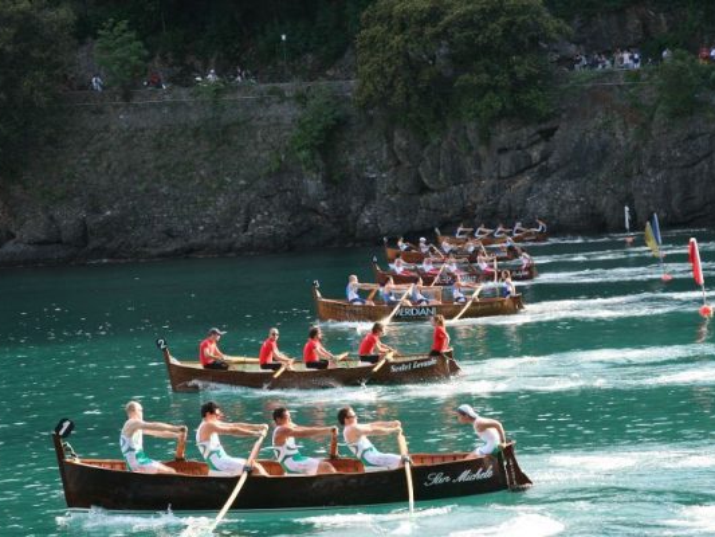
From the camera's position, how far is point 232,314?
226 feet

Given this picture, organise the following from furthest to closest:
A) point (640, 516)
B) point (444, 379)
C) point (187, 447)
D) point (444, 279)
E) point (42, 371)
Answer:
point (444, 279) → point (42, 371) → point (444, 379) → point (187, 447) → point (640, 516)

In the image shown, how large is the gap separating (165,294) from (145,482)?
156 feet

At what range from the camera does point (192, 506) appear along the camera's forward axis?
32.4 m

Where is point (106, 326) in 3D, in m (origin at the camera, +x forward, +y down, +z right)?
(67.90, 2.49, -10.72)

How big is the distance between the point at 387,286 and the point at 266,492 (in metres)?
33.4

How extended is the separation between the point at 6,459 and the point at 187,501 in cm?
893

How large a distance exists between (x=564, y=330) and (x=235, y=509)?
86.8 ft

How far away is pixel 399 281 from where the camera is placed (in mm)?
74121

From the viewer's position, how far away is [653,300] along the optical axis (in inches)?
2524

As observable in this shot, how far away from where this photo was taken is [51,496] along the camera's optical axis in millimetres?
35202

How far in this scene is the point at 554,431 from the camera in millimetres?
38615

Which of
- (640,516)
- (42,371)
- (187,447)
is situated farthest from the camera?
(42,371)

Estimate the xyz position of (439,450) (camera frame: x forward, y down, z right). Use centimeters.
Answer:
(3737, 428, 192)

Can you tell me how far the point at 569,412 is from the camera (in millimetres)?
40832

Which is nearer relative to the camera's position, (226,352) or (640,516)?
(640,516)

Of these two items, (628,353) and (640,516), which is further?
(628,353)

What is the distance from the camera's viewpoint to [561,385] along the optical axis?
45.1 m

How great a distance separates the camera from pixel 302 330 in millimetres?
61380

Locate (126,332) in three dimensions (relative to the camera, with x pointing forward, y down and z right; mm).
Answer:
(65395, 2622, -9494)

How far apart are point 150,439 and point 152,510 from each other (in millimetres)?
8970

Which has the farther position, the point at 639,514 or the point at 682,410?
the point at 682,410

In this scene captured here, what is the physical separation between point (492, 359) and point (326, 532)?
68.5 ft
